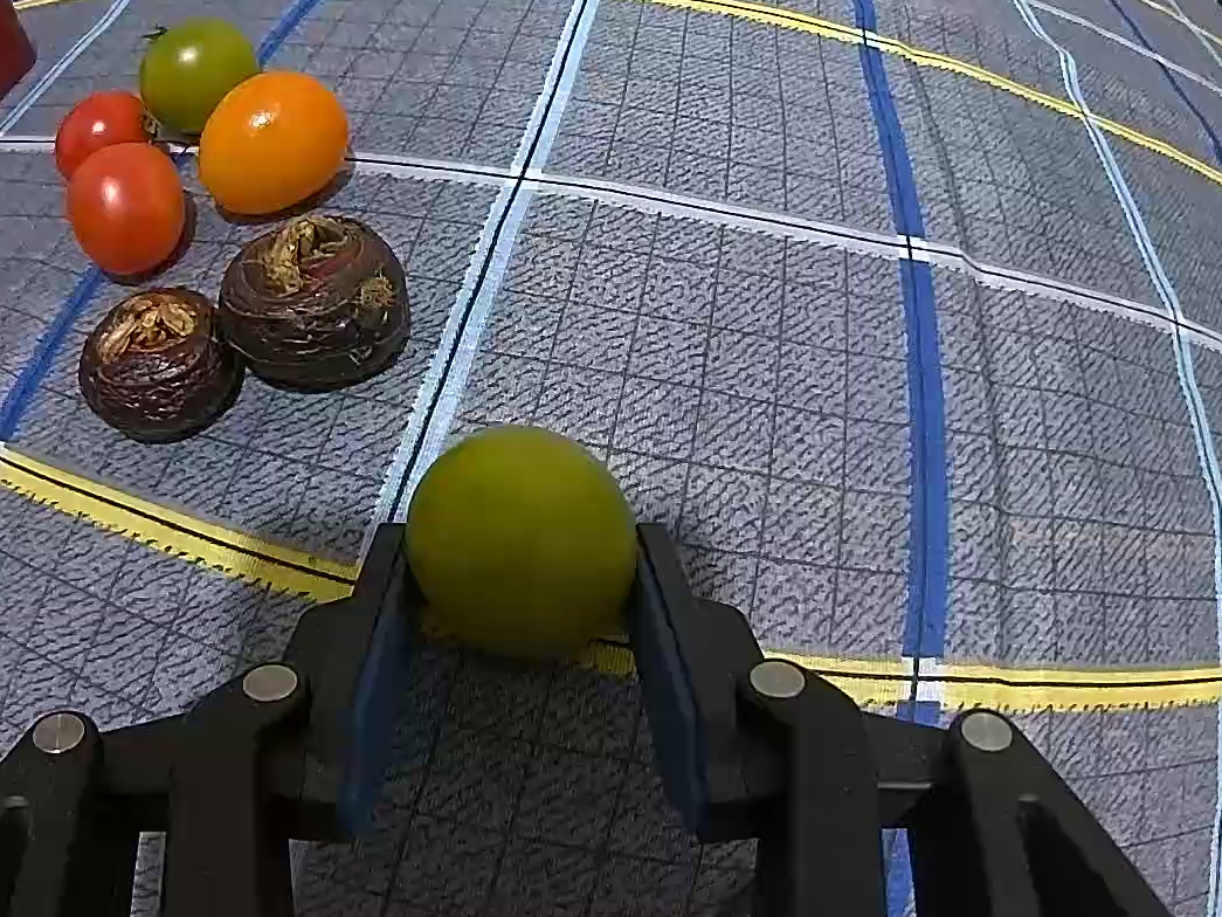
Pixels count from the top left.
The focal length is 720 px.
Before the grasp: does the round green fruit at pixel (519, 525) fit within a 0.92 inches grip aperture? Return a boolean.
False
